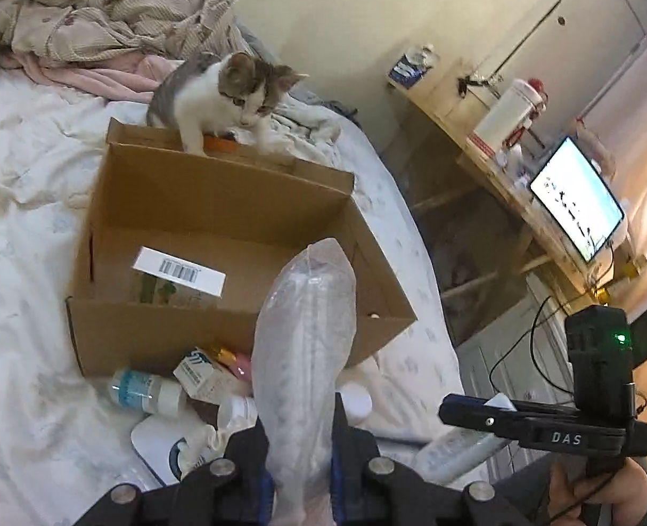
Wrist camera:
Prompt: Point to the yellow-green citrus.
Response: I can't tell, because I don't see any yellow-green citrus.

Prompt: Is an open cardboard box visible? Return a boolean.
Response: true

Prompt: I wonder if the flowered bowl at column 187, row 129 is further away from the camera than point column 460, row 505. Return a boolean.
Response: I can't spot any flowered bowl.

